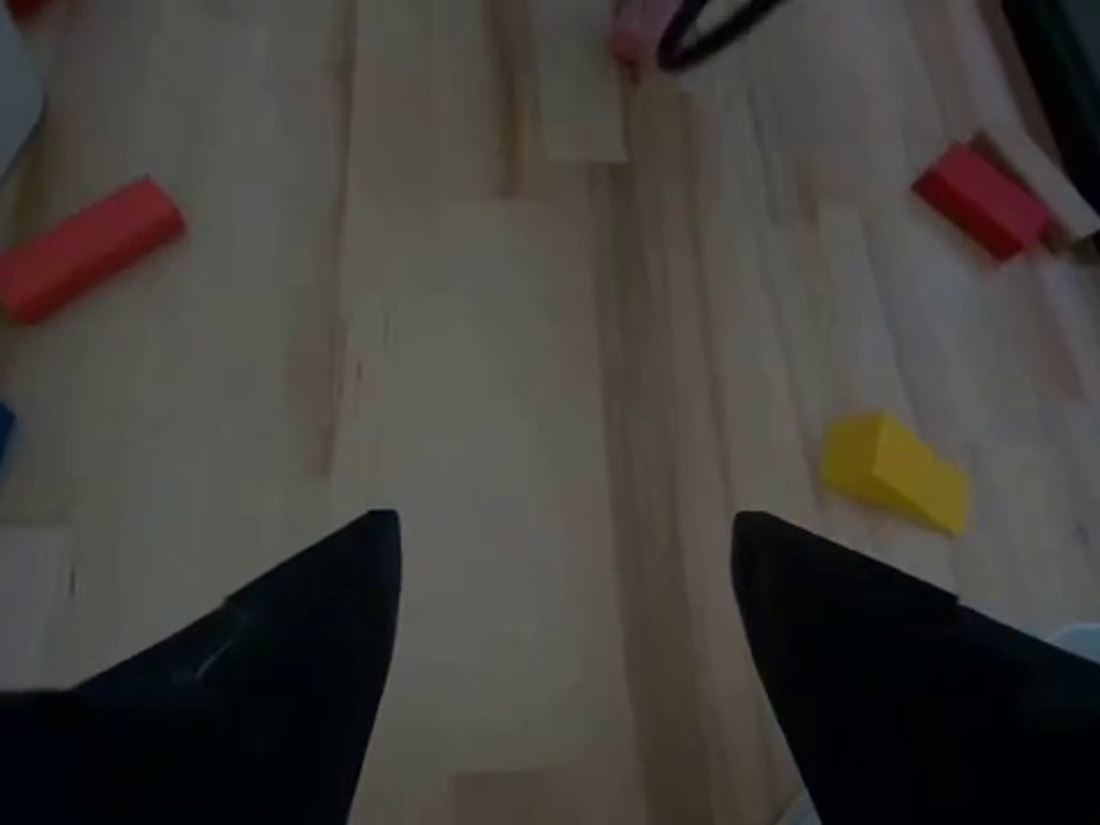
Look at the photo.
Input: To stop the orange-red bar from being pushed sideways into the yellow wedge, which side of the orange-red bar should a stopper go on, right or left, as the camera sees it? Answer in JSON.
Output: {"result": "right"}
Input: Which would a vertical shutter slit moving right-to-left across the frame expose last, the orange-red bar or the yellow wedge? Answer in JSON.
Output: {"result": "the orange-red bar"}
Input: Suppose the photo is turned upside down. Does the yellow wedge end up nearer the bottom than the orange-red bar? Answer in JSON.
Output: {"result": "no"}
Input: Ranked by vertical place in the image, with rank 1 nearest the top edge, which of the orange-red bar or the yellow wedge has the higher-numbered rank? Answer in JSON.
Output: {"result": "the yellow wedge"}
